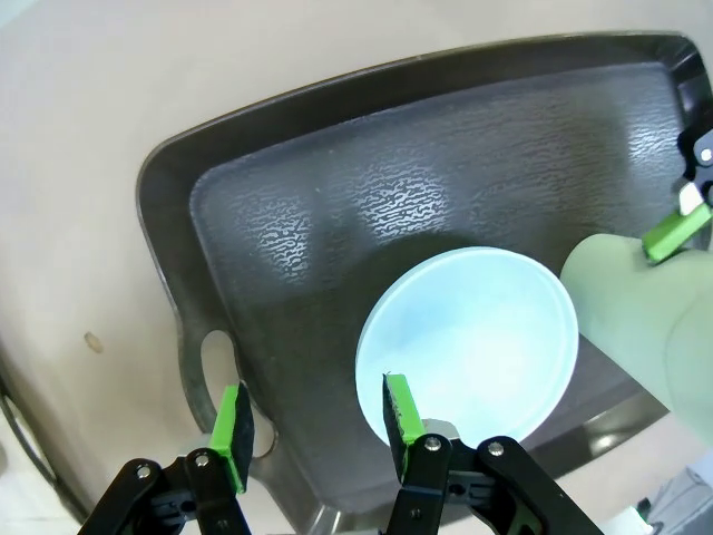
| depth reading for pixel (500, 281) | 7.0 inches |
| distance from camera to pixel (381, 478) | 10.1 inches |
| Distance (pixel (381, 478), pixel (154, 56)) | 12.1 inches |
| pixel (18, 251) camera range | 8.1 inches |
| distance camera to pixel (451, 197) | 8.5 inches |
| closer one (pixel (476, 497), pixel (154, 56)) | pixel (476, 497) |
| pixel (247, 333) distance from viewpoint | 8.9 inches |
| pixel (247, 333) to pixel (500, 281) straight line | 5.5 inches |
